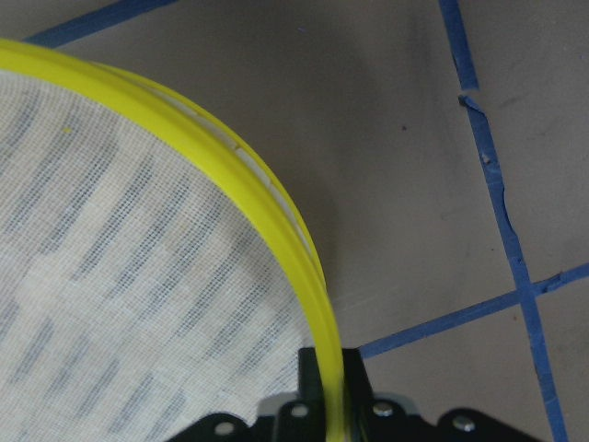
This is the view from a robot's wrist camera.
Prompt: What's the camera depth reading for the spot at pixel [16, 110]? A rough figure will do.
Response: 134 millimetres

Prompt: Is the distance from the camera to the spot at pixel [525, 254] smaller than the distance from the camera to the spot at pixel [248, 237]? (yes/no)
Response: No

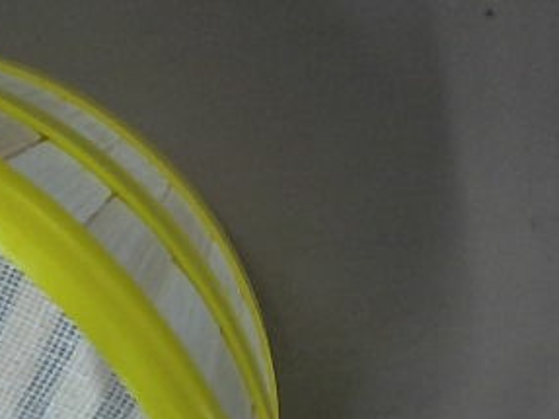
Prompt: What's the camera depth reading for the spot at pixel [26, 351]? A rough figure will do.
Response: 169 millimetres

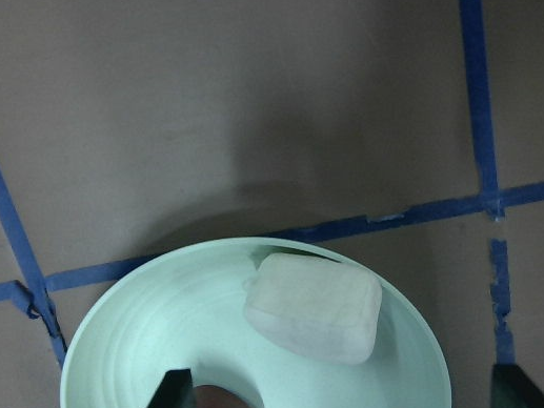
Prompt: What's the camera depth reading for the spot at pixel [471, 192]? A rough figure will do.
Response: 237 millimetres

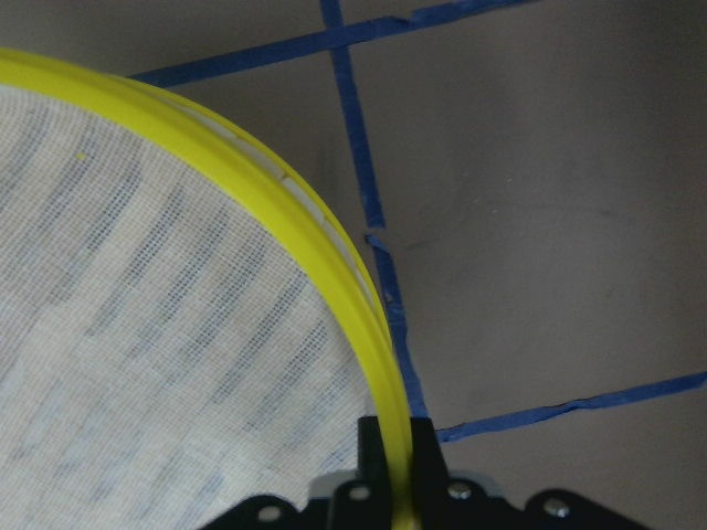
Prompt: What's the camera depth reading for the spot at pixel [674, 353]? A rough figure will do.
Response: 309 millimetres

